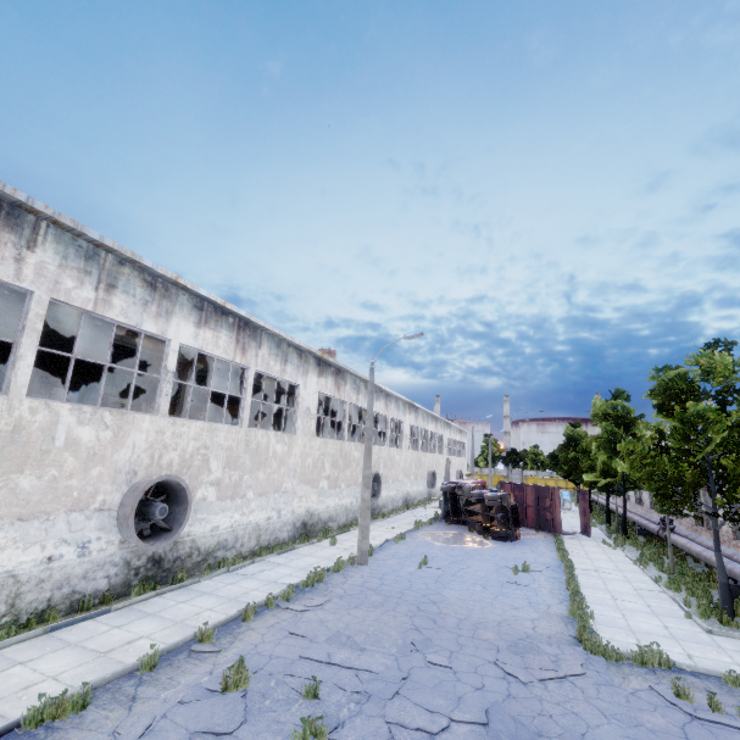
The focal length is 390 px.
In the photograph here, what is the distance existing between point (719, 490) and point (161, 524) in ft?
63.1

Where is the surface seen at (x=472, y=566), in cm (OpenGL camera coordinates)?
(453, -874, -1732)

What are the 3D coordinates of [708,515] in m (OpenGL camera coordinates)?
(11.22, -4.83, -13.03)

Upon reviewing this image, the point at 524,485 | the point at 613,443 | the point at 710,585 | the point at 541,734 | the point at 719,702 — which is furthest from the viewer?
the point at 524,485

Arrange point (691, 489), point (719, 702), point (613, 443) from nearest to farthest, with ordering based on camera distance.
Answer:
point (719, 702)
point (691, 489)
point (613, 443)

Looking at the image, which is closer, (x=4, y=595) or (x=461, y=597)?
(x=4, y=595)

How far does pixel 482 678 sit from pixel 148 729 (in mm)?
6324

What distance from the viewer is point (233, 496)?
15786 millimetres

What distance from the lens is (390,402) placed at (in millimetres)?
33700

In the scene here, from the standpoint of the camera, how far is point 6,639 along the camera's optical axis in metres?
8.38

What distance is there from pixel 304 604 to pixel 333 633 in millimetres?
2138

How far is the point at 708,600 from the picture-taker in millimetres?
14277

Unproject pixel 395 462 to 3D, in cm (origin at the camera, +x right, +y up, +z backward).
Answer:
(223, -821, -3428)

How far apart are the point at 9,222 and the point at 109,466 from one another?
22.0 feet

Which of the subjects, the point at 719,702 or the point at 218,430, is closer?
the point at 719,702

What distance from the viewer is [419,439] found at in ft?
137

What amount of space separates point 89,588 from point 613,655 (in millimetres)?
13600

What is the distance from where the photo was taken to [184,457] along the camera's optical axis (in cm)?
1365

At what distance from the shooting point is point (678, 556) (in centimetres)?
2048

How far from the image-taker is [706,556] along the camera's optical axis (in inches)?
660

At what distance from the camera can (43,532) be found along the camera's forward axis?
9.63 metres

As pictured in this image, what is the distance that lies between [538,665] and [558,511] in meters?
20.3

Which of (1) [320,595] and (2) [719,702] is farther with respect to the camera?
(1) [320,595]
